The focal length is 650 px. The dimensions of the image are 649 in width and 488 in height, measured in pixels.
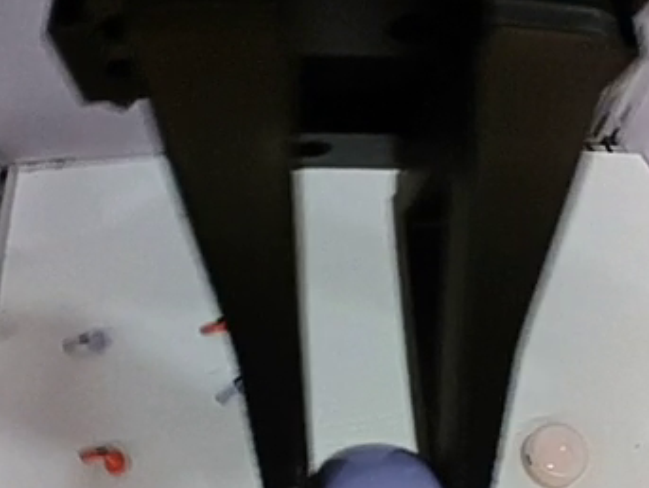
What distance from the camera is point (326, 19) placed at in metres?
0.082

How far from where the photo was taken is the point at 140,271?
518mm

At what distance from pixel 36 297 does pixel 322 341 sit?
0.770ft

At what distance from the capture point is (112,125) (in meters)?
0.633

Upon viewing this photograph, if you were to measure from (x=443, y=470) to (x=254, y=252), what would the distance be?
42 mm

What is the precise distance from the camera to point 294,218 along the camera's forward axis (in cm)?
7.8

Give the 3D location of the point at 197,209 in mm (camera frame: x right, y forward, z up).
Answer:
(-15, 76, 4)

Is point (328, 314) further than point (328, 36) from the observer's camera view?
Yes

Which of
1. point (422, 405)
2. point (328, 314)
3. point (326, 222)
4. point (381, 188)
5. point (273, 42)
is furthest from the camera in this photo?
point (381, 188)

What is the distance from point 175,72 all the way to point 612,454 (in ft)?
1.593

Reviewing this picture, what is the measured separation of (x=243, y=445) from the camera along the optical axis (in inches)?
16.88

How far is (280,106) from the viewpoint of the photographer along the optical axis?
2.96 inches

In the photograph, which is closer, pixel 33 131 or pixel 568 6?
pixel 568 6

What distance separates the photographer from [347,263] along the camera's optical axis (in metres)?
0.548

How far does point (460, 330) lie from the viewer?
8.4 centimetres

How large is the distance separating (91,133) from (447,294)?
62.9cm

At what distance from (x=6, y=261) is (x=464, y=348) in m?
0.516

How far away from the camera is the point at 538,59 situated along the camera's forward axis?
7.6cm

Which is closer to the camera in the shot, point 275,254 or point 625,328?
point 275,254

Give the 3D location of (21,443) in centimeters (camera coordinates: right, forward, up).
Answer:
(-21.7, 40.7, -13.3)

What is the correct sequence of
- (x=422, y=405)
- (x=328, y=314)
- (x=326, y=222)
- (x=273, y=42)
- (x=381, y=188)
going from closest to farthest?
(x=273, y=42)
(x=422, y=405)
(x=328, y=314)
(x=326, y=222)
(x=381, y=188)

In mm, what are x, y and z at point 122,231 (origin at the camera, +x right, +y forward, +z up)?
(-176, 544, 13)

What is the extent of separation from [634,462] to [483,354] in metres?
0.455
